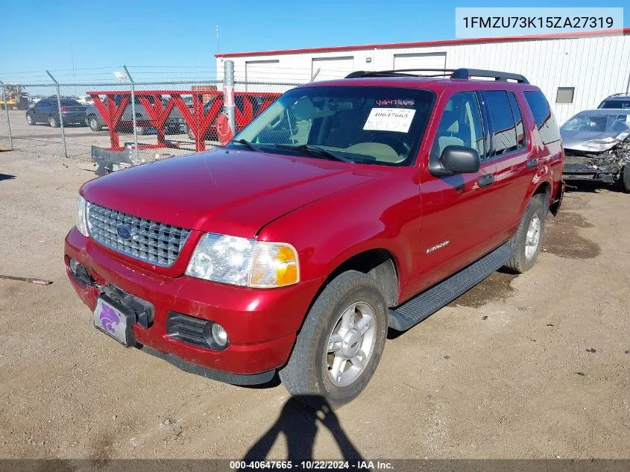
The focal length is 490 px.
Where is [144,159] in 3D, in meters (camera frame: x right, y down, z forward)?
(-3.58, -1.61, 10.34)

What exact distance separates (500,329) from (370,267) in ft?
5.18

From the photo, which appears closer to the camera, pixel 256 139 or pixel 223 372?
pixel 223 372

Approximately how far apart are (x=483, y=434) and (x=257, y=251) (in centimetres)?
167

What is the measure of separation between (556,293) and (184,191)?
3.90 metres

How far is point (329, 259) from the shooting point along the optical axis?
2557mm

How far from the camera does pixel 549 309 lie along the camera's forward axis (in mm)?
4551

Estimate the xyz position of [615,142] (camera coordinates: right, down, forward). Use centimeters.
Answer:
(609, -189, 999)

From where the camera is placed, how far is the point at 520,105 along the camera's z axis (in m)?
4.80

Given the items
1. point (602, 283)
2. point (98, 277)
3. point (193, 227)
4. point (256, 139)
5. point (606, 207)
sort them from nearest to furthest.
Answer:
1. point (193, 227)
2. point (98, 277)
3. point (256, 139)
4. point (602, 283)
5. point (606, 207)

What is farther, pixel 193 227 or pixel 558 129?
pixel 558 129

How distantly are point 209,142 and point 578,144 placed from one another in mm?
10344

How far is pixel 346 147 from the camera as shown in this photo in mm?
3574

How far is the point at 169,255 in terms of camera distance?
254cm

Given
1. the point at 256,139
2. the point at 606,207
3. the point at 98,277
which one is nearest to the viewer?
the point at 98,277

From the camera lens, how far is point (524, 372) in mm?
3455

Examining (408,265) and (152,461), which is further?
(408,265)

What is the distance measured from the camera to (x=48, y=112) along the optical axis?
23828mm

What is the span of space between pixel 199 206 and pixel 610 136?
33.8ft

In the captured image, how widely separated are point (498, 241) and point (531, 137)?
3.73 ft

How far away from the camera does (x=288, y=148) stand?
3.71 metres

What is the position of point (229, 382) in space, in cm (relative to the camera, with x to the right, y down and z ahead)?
(-44, 76, 255)

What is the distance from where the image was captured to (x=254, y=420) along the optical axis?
2881 mm
